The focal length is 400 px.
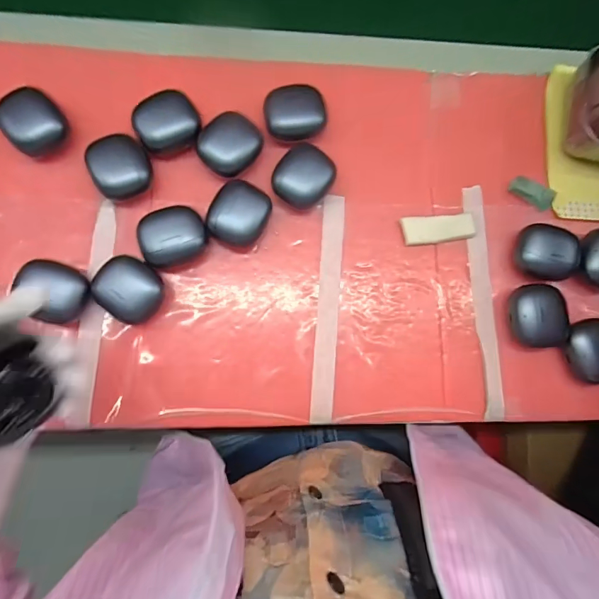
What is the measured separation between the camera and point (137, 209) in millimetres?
369

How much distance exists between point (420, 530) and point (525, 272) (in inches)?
10.36

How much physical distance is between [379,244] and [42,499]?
617 mm

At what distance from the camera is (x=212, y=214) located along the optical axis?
34.8 cm

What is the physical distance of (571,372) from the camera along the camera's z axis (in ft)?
1.215

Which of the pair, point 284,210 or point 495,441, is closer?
point 284,210

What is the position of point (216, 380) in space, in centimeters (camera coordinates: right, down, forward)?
(-7.4, 7.2, 36.1)

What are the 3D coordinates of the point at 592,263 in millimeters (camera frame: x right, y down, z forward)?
(273, -33, 378)

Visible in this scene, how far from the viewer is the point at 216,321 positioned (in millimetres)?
363

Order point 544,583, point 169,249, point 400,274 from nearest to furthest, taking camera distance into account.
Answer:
point 544,583
point 169,249
point 400,274

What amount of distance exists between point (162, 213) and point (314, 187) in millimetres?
133

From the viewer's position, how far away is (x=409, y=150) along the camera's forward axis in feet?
1.320

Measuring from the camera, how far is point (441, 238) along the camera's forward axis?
385 mm

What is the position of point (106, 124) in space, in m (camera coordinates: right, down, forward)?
(-0.181, -0.164, 0.380)

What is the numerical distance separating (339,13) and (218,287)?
134.8 cm

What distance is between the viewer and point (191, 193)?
37.8cm

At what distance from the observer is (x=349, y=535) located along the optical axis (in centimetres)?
23.0

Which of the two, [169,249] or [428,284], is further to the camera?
[428,284]

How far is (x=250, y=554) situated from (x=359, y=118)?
14.88 inches

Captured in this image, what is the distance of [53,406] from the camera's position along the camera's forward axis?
0.239 metres

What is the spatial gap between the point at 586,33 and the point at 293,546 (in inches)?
41.93

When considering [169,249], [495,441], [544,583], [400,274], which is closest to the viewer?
[544,583]

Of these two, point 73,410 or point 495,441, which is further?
point 495,441
